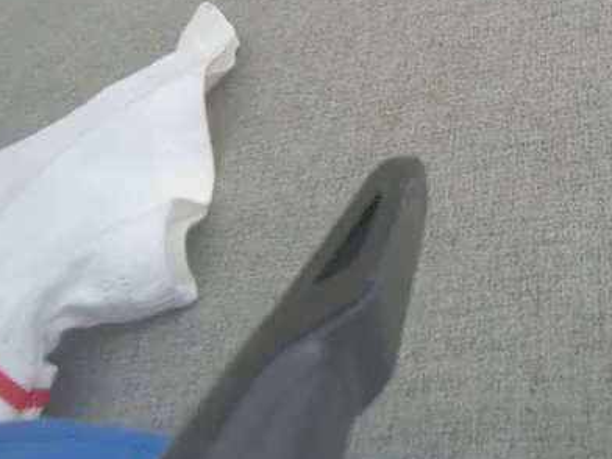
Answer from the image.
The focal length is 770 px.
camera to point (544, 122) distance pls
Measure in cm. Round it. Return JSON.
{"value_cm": 18}
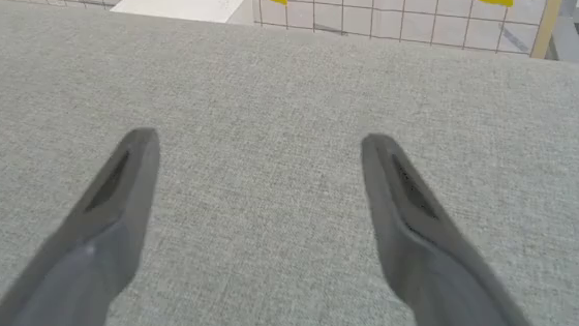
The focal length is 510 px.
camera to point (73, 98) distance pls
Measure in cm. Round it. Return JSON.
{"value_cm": 26}
